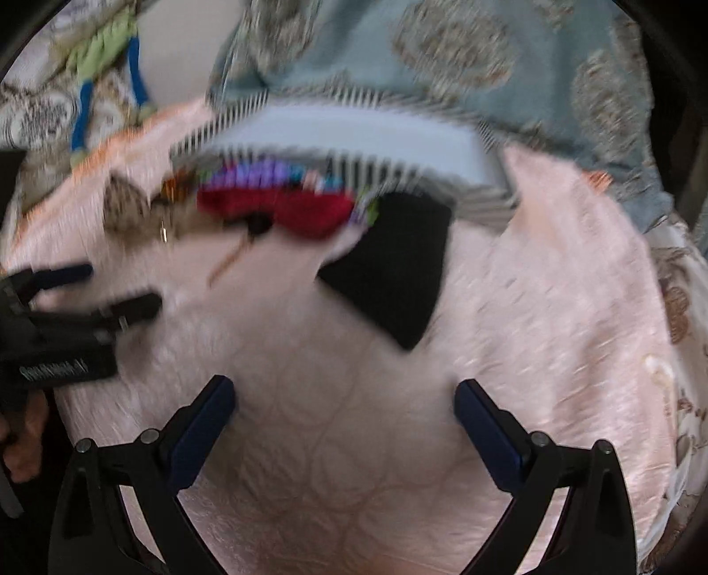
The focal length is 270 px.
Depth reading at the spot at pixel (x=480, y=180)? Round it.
Around 21 centimeters

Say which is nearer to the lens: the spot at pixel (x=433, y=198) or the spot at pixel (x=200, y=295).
The spot at pixel (x=200, y=295)

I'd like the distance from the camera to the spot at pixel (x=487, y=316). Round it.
Around 13 centimeters

